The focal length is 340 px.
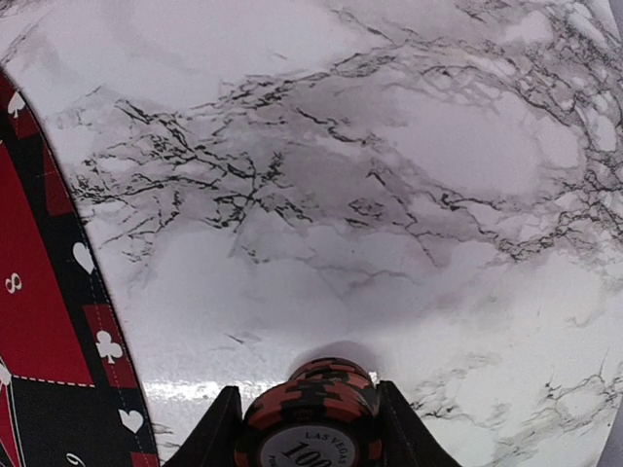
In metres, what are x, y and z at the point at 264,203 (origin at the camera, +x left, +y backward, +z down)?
(0.015, -0.130, -0.011)

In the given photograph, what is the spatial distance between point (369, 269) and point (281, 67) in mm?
89

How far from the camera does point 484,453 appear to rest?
144 mm

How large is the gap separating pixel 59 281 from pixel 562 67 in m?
0.28

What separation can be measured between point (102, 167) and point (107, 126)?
1.8 cm

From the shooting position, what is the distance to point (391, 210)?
132 mm

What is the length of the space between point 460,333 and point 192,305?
119 mm

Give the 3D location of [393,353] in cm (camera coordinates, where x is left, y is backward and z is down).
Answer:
(-3.9, -13.7, 5.3)

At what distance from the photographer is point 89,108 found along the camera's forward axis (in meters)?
0.12

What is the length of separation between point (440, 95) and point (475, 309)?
0.315 feet

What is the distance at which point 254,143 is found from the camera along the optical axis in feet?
0.42

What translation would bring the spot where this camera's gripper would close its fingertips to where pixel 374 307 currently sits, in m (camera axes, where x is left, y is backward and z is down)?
(-0.028, -0.041, -0.020)

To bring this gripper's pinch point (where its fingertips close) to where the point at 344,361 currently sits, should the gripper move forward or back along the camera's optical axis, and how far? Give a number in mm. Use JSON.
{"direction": "forward", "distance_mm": 40}

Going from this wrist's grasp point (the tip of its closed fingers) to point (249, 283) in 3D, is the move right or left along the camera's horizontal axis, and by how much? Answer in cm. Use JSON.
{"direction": "left", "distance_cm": 2.3}

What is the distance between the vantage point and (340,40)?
126 millimetres

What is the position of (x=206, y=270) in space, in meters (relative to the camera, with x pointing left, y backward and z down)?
(0.039, -0.132, 0.016)

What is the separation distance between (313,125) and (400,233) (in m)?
0.06

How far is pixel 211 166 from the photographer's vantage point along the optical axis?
0.421 feet

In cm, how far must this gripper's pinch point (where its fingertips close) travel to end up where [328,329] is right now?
4.4

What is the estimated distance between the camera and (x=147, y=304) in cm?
13.2

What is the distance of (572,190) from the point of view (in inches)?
5.26

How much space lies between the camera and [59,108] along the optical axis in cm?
12.4
